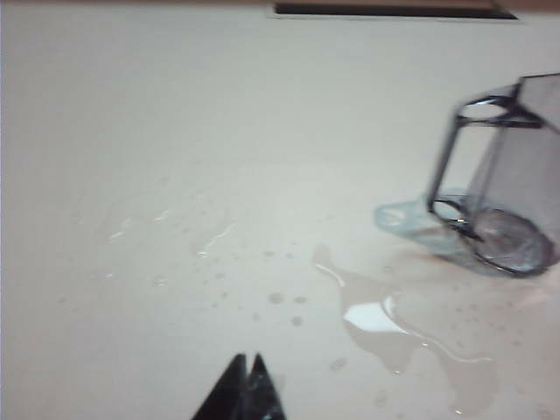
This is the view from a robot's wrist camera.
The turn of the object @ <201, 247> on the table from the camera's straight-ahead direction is 28 deg.
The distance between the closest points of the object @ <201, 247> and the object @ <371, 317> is 2 inches.
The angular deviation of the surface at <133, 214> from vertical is 90 deg.
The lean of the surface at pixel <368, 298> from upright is 90 deg.
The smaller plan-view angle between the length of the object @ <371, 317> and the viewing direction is 47 deg.
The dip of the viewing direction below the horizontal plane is 44 deg.
